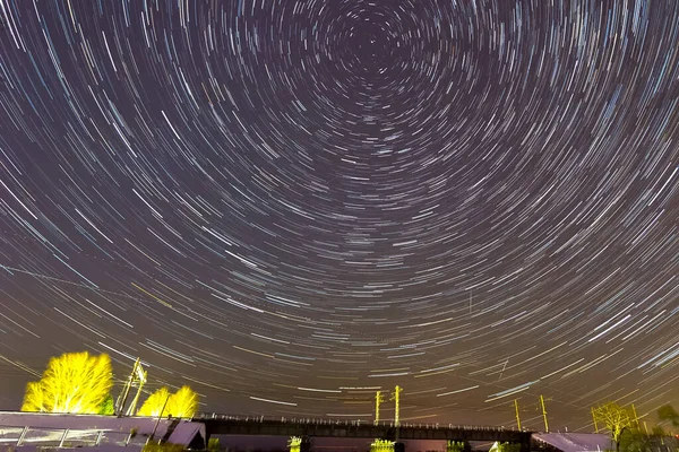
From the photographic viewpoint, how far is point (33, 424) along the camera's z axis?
36531 millimetres

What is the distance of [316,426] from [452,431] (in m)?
24.6

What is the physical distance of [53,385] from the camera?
55812mm

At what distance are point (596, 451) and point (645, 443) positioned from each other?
1069 cm

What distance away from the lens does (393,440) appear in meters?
74.9

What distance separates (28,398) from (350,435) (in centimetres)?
4538

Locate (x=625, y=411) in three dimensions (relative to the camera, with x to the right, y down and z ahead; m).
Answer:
(35.86, 23.36, 57.28)

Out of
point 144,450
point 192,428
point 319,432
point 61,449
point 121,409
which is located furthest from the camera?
point 319,432

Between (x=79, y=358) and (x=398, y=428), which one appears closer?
(x=79, y=358)

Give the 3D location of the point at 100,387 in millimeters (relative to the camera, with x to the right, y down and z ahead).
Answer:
(-30741, 20712, 58625)

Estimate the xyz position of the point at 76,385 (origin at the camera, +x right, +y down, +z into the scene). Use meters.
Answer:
(-32.69, 19.90, 56.72)

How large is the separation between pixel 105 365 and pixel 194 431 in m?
17.1

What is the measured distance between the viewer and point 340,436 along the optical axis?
7344 centimetres

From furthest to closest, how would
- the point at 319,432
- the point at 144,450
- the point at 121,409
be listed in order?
the point at 319,432 → the point at 121,409 → the point at 144,450

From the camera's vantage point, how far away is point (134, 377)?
51.9m

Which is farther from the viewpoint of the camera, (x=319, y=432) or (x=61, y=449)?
(x=319, y=432)

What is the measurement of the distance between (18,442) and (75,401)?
1054 inches

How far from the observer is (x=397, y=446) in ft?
232

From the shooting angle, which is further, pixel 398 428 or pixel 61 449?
pixel 398 428

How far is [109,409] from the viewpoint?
66.8m

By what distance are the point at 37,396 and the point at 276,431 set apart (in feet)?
108

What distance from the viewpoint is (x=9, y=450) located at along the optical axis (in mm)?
28172

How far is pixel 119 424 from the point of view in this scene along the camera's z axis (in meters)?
42.6
